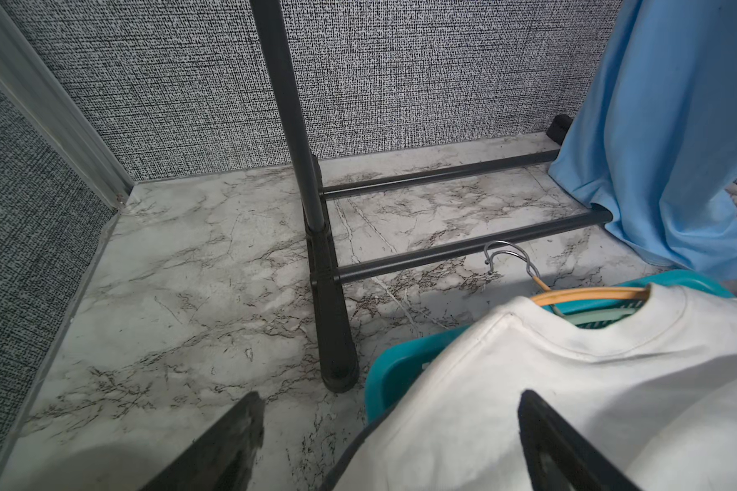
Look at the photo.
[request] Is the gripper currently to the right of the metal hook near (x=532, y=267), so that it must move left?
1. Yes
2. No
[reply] 2
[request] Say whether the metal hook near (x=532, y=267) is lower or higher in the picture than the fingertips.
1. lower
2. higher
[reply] 2
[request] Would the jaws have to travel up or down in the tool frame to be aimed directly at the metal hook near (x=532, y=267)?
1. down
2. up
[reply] 1
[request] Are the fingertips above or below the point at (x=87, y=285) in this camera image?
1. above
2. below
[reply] 2
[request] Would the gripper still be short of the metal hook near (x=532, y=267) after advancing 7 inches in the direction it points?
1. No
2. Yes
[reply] 2
